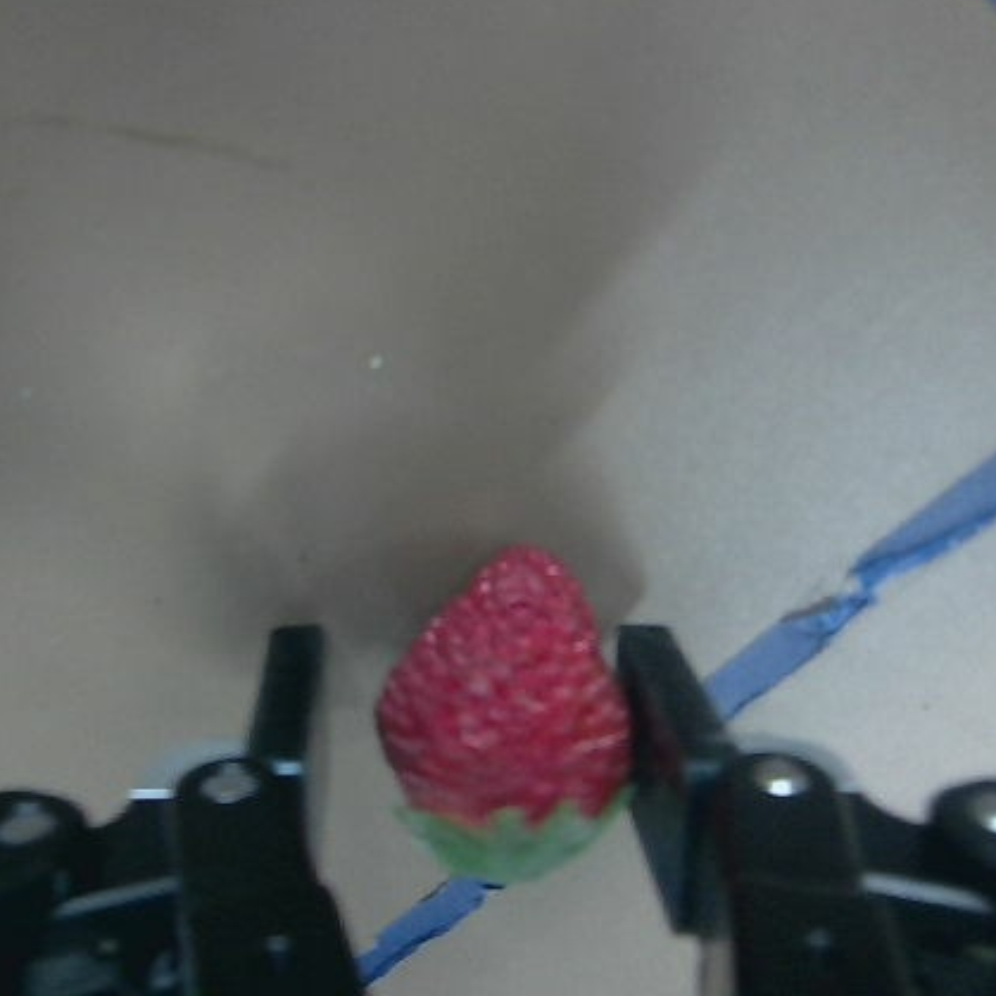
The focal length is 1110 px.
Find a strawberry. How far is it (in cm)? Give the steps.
Location: (502, 711)
Edges: (454, 601), (553, 864)
Size in pixels = sqrt((553 - 454)^2 + (864 - 601)^2) = 281 px
True size: about 3.3 cm
Distance from the camera = focal length * true size / size in pixels = 1110 * 3.3 / 281 = 13.0 cm
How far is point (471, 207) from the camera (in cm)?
11.5
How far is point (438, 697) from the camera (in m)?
0.132
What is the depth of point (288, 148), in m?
0.111
